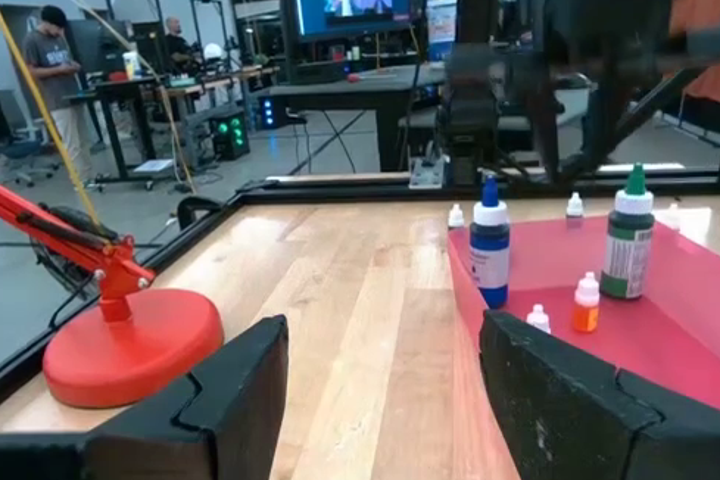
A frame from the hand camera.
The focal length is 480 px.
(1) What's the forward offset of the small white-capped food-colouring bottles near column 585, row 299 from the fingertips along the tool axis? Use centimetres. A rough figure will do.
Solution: 24 cm.
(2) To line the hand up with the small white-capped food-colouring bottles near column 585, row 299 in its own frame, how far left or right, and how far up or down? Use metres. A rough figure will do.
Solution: 0.19 m to the right and 0.12 m down.
